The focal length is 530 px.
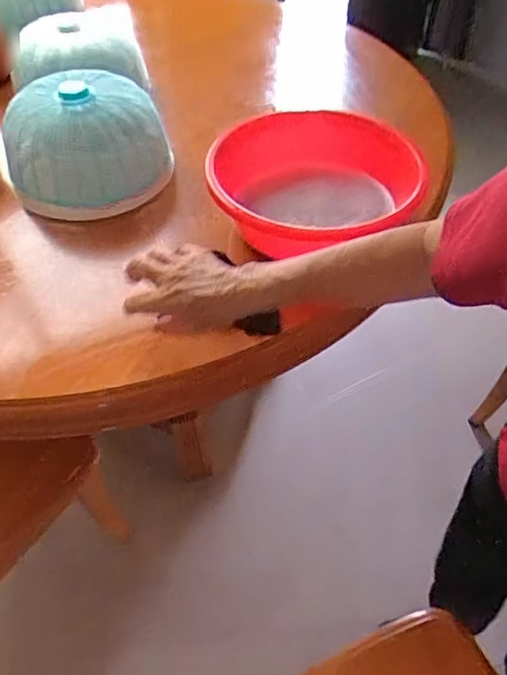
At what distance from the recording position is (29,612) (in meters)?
1.258

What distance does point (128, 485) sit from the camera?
140.4 centimetres

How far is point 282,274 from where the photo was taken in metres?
0.477

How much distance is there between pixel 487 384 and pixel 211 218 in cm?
110.6

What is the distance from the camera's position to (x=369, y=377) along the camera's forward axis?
1498 millimetres

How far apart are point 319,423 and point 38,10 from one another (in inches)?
48.37

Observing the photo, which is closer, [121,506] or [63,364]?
[63,364]

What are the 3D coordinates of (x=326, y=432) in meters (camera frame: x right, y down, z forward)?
(0.211, 0.273, 1.509)

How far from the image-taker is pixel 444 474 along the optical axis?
1531 millimetres

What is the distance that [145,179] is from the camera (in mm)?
874

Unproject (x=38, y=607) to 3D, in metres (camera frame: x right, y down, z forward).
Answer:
(-0.519, 0.653, 1.273)

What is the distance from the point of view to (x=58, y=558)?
4.257 ft

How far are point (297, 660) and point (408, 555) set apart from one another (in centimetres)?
43.9

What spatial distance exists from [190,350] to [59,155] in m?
0.389

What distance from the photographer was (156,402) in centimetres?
59.9

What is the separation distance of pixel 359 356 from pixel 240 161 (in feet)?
2.857

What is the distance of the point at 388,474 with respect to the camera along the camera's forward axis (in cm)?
151.8

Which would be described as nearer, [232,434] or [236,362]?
[236,362]

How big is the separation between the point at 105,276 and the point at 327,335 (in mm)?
302

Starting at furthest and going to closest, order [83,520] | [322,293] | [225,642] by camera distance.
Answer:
[225,642], [83,520], [322,293]

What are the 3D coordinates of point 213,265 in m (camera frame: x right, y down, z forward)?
(-0.038, -0.069, 0.509)

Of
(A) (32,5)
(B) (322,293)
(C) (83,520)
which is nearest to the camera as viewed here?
(B) (322,293)
